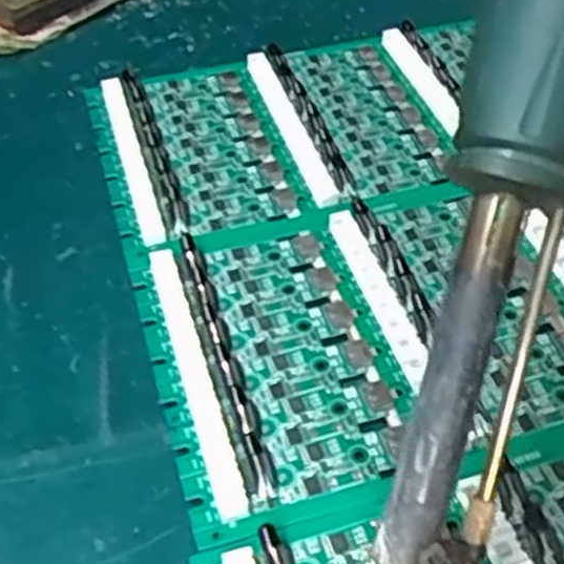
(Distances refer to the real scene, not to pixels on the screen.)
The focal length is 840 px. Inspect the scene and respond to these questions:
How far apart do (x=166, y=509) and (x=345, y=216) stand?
0.118m

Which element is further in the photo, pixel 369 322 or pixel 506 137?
pixel 369 322

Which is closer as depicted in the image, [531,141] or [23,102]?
[531,141]

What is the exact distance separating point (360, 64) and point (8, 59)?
0.159 m

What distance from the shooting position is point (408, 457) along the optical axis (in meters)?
0.178

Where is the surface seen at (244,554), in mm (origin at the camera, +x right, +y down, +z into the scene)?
(-9, 66, 208)

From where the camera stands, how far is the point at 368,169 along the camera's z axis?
31.5cm

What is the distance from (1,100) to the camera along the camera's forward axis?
1.169ft

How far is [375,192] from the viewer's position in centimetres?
30.8

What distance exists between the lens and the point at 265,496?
8.85 inches

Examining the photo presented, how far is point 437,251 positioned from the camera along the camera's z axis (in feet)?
0.934

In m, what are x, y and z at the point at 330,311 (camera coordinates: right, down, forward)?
(0.015, 0.009, 0.267)

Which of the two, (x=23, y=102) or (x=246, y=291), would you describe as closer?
(x=246, y=291)

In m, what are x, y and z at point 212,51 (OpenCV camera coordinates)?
(-0.032, -0.105, 0.376)

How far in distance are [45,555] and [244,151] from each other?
0.165 meters

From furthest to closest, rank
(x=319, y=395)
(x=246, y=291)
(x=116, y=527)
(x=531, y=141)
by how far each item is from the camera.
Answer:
(x=246, y=291), (x=319, y=395), (x=116, y=527), (x=531, y=141)

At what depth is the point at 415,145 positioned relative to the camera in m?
0.324

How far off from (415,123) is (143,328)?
0.142 m

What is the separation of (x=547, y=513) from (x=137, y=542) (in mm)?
107

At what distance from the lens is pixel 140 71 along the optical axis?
365 millimetres

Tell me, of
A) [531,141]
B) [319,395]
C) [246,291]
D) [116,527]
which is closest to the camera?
[531,141]

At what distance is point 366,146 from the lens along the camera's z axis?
32.4cm

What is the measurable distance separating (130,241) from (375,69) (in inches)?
5.51
